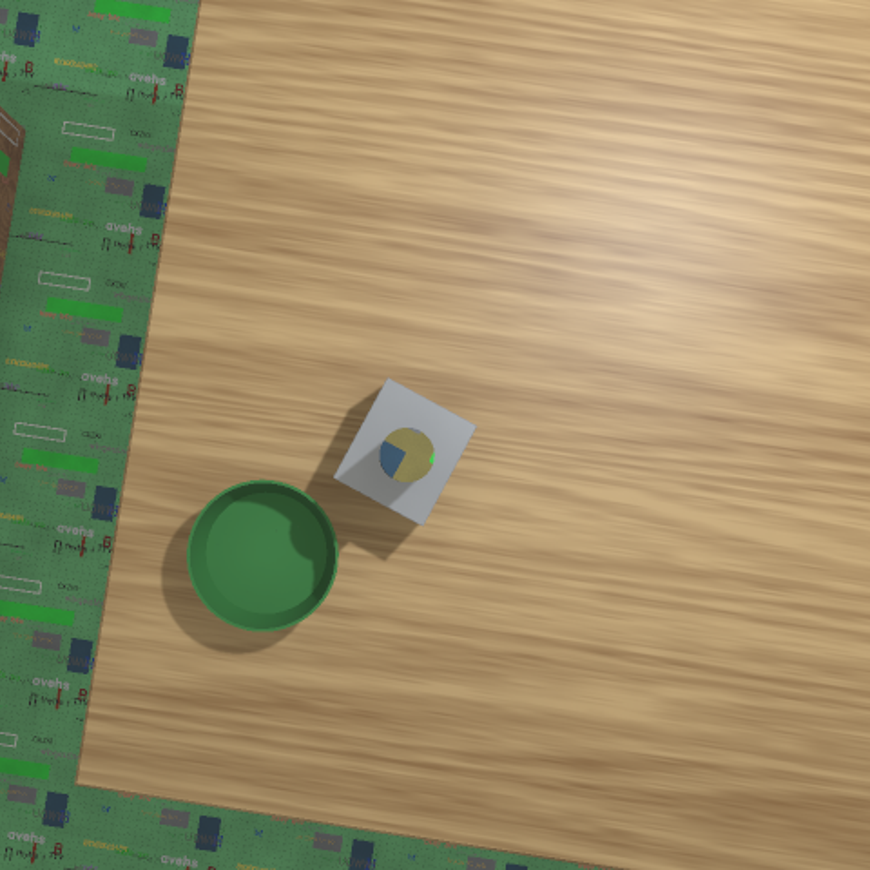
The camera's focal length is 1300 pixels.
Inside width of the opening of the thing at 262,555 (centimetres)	8.5cm
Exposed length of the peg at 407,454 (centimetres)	5.2cm
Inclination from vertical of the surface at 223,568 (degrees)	90°
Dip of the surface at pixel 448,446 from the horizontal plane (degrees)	0°
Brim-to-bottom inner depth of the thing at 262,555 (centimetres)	2.6cm
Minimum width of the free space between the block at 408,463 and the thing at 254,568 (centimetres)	1.7cm
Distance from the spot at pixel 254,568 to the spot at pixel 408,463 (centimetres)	14.7cm
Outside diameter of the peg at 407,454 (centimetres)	2.9cm
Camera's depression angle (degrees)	87°
